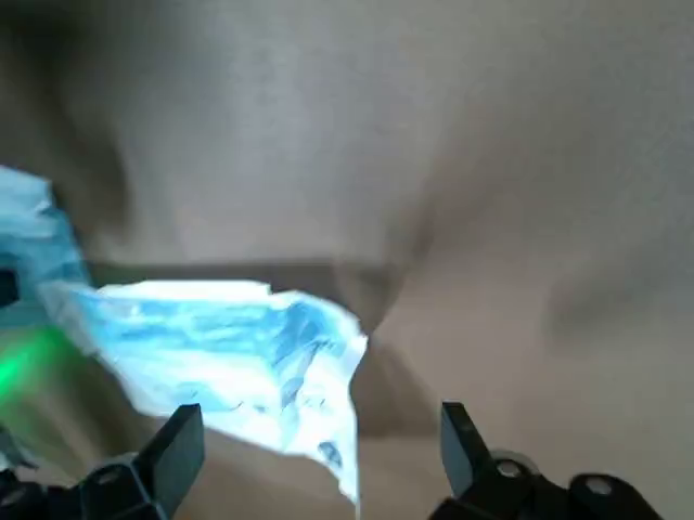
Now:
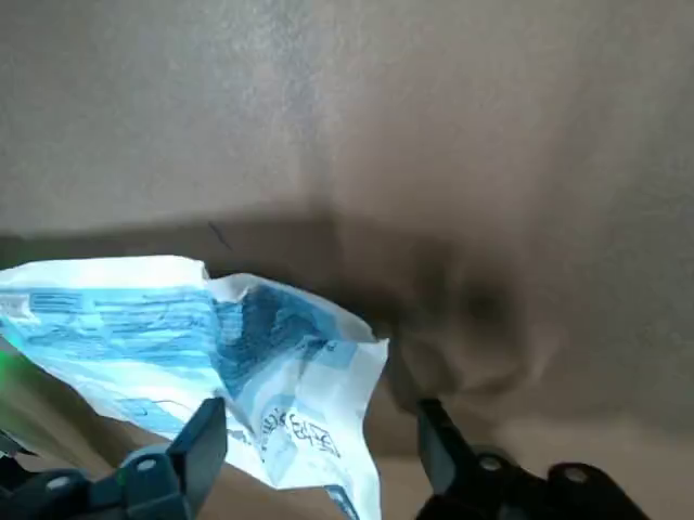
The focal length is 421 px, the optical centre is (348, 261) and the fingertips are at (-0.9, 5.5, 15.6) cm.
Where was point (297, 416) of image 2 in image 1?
[304, 392]
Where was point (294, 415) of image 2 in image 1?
[302, 391]
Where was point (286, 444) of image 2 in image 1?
[295, 415]
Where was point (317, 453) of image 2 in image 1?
[317, 415]
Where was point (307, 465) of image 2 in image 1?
[309, 427]
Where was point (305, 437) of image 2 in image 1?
[309, 406]
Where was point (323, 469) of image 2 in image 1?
[318, 427]
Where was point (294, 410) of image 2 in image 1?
[303, 387]
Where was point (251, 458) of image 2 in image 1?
[269, 429]
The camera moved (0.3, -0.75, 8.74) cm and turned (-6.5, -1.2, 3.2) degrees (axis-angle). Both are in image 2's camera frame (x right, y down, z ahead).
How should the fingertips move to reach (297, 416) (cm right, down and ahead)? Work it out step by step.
Match in image 1: (304, 392)
Lens distortion: small
Corrected for the turn = (304, 392) rotated by (6.5, 1.2, -3.2) degrees = (320, 343)
Shift in y = 343 - 416 = -73 px
Pixels from centre = 343 - 261 = 82 px
Depth = (focal length * move down - pixels from centre * move ahead) / shift = (421 * (-0.75) - 82 * 8.74) / (-73) = (-315.75 - 716.68) / (-73) = -1032.43 / (-73) = 14.1 cm
Right of the camera = (x - centre x) * depth / focal length = (297 - 348) * 14.1 / 421 = -1.7 cm
Down from the camera = (y - centre y) * depth / focal length = (416 - 261) * 14.1 / 421 = 5.2 cm
From the fingertips = (right, down, depth) - fingertips = (-1.7, 5.2, 14.1) - (-0.9, 5.5, 15.6) = (-0.8, -0.3, -1.5) cm
Between the fingers? yes
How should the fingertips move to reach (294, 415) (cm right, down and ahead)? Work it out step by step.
Match in image 1: (302, 391)
Lens distortion: small
Corrected for the turn = (302, 391) rotated by (6.5, 1.2, -3.2) degrees = (318, 342)
Shift in y = 342 - 415 = -73 px
Pixels from centre = 342 - 261 = 81 px
Depth = (focal length * move down - pixels from centre * move ahead) / shift = (421 * (-0.75) - 81 * 8.74) / (-73) = (-315.75 - 707.94) / (-73) = -1023.69 / (-73) = 14.0 cm
Right of the camera = (x - centre x) * depth / focal length = (294 - 348) * 14.0 / 421 = -1.8 cm
Down from the camera = (y - centre y) * depth / focal length = (415 - 261) * 14.0 / 421 = 5.1 cm
From the fingertips = (right, down, depth) - fingertips = (-1.8, 5.1, 14.0) - (-0.9, 5.5, 15.6) = (-0.9, -0.4, -1.6) cm
Between the fingers? yes
